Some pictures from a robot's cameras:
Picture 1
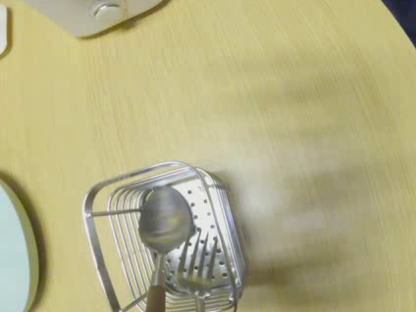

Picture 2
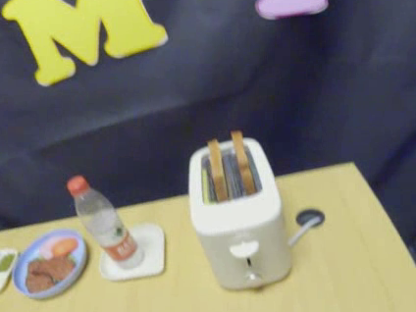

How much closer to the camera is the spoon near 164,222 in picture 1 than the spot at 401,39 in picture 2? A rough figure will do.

385 mm

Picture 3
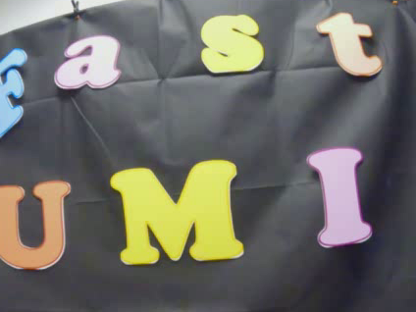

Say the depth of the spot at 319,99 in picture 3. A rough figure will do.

931 mm

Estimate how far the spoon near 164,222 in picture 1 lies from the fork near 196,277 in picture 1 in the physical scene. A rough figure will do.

57 mm

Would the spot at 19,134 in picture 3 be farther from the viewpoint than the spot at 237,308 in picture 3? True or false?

true

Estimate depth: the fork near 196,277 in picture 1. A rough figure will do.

234 mm

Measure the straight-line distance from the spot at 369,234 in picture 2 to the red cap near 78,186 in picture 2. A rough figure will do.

504 mm

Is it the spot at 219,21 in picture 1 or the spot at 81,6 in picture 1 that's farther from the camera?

the spot at 219,21 in picture 1

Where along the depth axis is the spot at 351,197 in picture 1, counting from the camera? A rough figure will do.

239 mm

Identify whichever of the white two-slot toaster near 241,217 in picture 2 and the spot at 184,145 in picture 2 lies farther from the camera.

the spot at 184,145 in picture 2

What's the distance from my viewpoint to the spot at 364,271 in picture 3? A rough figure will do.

790 mm

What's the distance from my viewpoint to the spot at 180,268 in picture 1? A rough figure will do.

233 mm

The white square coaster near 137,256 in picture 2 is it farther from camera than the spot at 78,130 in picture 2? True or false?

false

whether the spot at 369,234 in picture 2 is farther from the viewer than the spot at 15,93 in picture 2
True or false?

false

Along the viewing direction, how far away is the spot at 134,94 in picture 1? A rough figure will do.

298 mm

